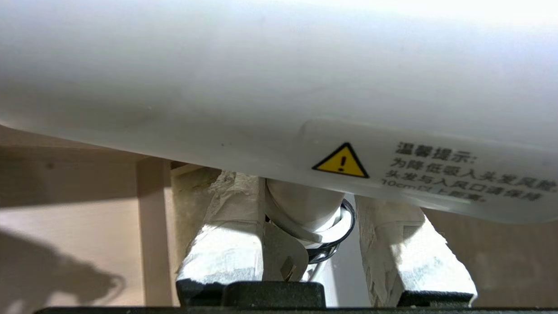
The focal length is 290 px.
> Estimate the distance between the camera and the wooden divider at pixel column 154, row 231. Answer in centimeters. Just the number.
62.3
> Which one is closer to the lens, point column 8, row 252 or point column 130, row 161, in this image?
point column 8, row 252
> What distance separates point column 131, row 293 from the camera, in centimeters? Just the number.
62.7
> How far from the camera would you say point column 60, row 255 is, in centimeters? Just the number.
54.5
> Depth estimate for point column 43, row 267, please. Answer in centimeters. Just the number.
52.4
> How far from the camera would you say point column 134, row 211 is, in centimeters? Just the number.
66.1
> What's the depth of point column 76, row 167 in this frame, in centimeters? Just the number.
59.3
